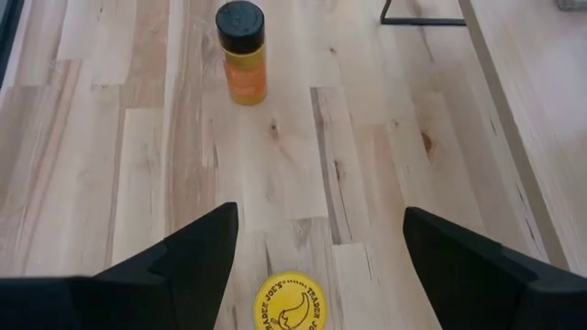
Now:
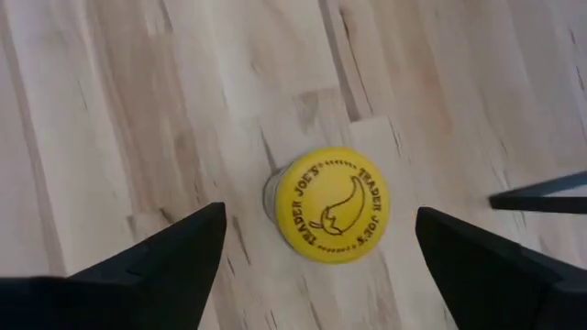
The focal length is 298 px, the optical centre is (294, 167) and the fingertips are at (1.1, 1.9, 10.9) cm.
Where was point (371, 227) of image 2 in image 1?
[311, 329]
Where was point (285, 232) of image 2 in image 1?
[256, 323]
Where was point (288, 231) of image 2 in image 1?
[257, 322]
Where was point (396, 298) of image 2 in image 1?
out of view
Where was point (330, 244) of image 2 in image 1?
out of view
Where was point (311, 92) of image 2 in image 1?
[306, 218]
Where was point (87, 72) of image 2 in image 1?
[157, 188]
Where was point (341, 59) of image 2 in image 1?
[332, 196]
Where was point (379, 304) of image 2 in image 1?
out of view
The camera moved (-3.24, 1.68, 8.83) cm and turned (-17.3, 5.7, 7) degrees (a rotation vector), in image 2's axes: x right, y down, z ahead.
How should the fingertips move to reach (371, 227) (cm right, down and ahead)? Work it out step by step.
In image 1: (311, 329)
Lens distortion: small
Corrected for the turn = (311, 329) rotated by (17.3, -5.7, -7) degrees = (293, 225)
Parallax in x = 293 − 371 = -78 px
Pixels from centre = 293 − 294 = -1 px
Depth = (focal length × move right − pixels from centre × move ahead) / parallax = (298 × (-3.24) − (-1) × 8.83) / (-78) = (-965.52 − (-8.83)) / (-78) = -956.69 / (-78) = 12.3 cm
Right of the camera = (x − centre x) × depth / focal length = (371 − 294) × 12.3 / 298 = 3.2 cm
Down from the camera = (y − centre y) × depth / focal length = (227 − 167) × 12.3 / 298 = 2.5 cm
Offset = (right, down, depth) − fingertips = (3.2, 2.5, 12.3) − (1.1, 1.9, 10.9) = (2.1, 0.6, 1.4) cm
If I closed now, would that point be between the fingertips? maybe
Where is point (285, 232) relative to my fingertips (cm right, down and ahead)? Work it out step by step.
In image 1: (256, 323)
Lens distortion: small
Corrected for the turn = (256, 323) rotated by (17.3, -5.7, -7) degrees = (243, 228)
Parallax in x = 243 − 285 = -42 px
Pixels from centre = 243 − 294 = -51 px
Depth = (focal length × move right − pixels from centre × move ahead) / parallax = (298 × (-3.24) − (-51) × 8.83) / (-42) = (-965.52 − (-450.33)) / (-42) = -515.19 / (-42) = 12.3 cm
Right of the camera = (x − centre x) × depth / focal length = (285 − 294) × 12.3 / 298 = -0.4 cm
Down from the camera = (y − centre y) × depth / focal length = (232 − 167) × 12.3 / 298 = 2.7 cm
Offset = (right, down, depth) − fingertips = (-0.4, 2.7, 12.3) − (1.1, 1.9, 10.9) = (-1.5, 0.8, 1.4) cm
If I closed now, would that point be between the fingertips? maybe
